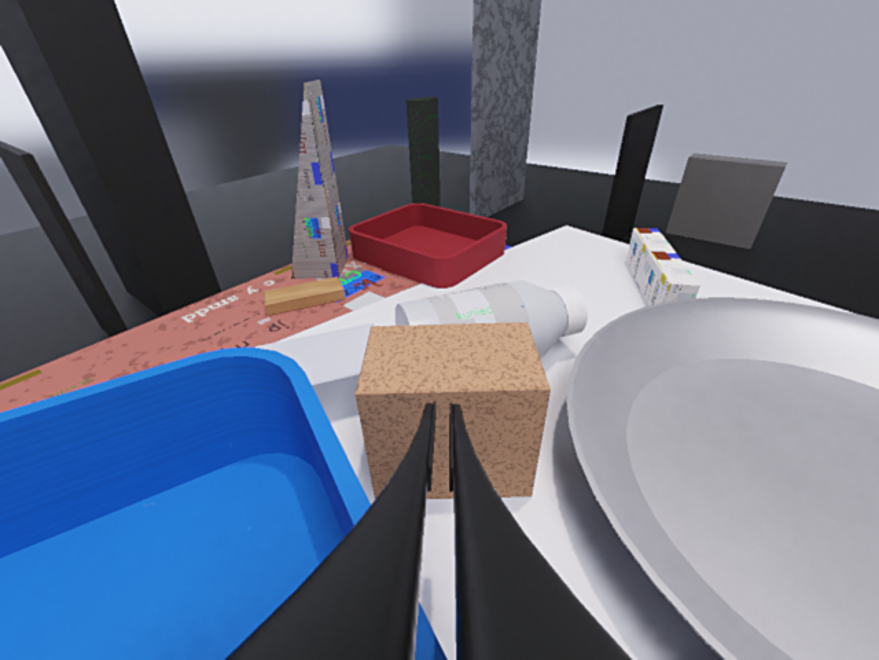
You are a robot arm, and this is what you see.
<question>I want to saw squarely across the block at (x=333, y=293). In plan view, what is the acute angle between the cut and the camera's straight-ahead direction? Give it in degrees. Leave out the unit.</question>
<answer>23</answer>
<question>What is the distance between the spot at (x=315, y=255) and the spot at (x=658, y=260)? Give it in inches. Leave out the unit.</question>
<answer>10</answer>
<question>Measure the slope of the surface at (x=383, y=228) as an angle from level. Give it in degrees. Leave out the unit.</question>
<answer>89</answer>
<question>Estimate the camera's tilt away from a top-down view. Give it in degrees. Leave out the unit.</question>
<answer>56</answer>
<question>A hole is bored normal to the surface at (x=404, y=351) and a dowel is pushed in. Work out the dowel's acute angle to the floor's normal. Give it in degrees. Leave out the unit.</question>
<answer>0</answer>
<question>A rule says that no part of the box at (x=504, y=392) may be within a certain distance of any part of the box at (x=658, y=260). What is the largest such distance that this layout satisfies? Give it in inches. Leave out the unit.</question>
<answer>6</answer>
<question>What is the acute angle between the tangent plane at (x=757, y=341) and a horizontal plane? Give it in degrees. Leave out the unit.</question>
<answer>33</answer>
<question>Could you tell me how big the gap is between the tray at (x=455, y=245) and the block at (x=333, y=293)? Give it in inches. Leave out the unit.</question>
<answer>2</answer>
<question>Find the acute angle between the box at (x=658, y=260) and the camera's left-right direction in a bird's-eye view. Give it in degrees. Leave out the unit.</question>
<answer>81</answer>
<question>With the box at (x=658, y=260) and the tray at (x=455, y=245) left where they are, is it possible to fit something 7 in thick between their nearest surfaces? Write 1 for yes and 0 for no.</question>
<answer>0</answer>
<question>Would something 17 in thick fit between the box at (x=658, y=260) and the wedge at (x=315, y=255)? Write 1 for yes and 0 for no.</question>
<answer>0</answer>
